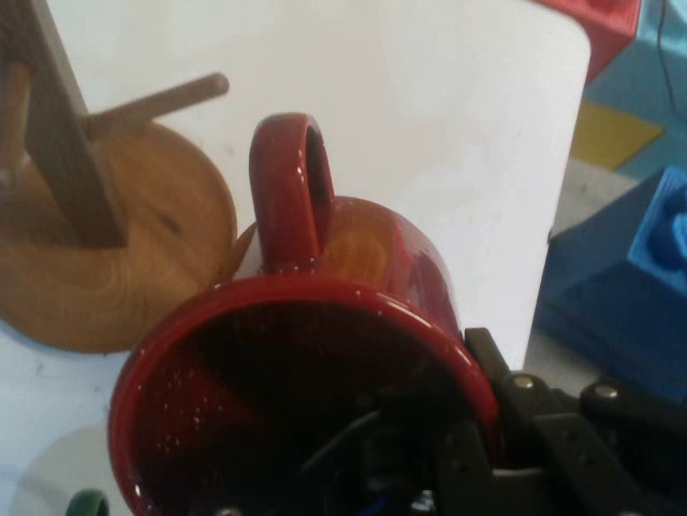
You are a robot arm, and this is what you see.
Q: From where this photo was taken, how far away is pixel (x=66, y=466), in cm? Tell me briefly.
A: Approximately 35.5 centimeters.
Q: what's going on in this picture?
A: a gripper is at the rim of a shiny red mug over a white surface, with a wooden stand beside it and some blue objects off to the right.
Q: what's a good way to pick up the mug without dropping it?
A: grip the rim or handle firmly and keep it steady
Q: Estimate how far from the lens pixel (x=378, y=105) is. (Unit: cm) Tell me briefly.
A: Roughly 46.2 centimeters.
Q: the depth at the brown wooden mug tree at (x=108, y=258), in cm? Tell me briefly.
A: I'd say 37.8 centimeters.
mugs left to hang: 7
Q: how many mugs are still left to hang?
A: 7 mugs
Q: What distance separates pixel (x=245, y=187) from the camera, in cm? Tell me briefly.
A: About 42.2 centimeters from the camera.
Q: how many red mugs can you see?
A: there's just one red mug.
